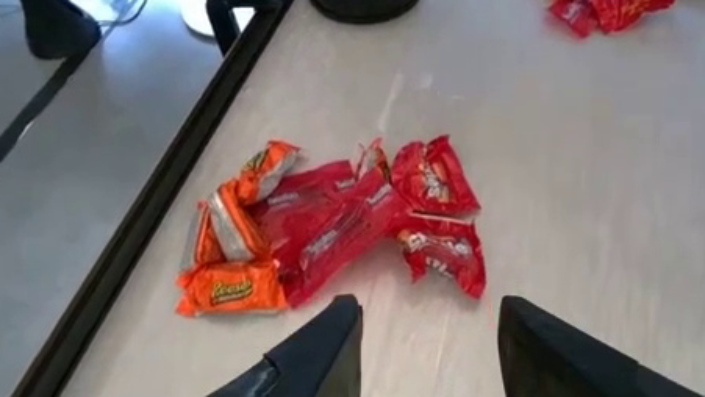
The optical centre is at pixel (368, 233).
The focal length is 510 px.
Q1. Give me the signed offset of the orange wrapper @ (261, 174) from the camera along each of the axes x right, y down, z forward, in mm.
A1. (-85, -47, 403)

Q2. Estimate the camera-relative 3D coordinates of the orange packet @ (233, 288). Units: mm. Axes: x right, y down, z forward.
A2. (-97, 40, 362)

